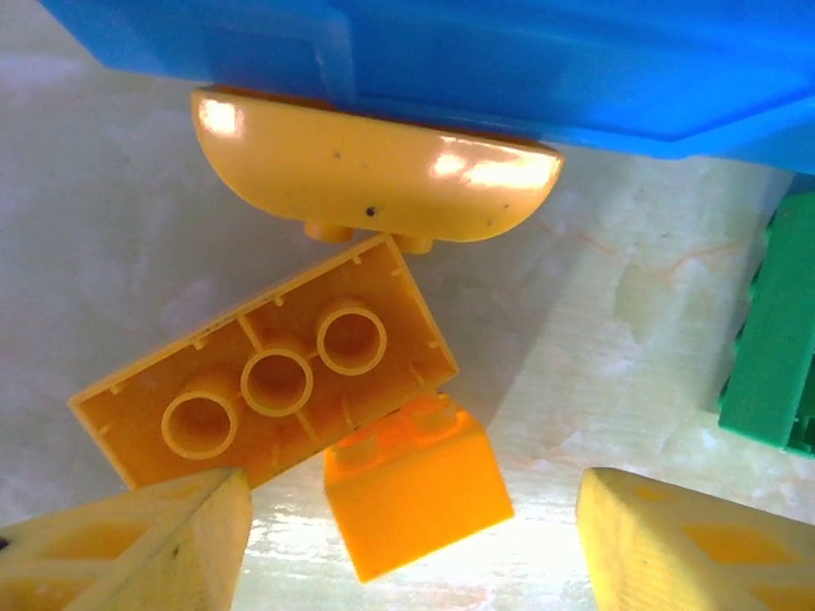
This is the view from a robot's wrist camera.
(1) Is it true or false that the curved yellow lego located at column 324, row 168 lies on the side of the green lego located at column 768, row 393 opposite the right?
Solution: true
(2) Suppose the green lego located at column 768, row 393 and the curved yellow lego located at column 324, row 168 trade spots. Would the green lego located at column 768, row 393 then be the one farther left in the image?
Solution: yes
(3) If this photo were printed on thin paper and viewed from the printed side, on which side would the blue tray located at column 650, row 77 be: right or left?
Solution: right
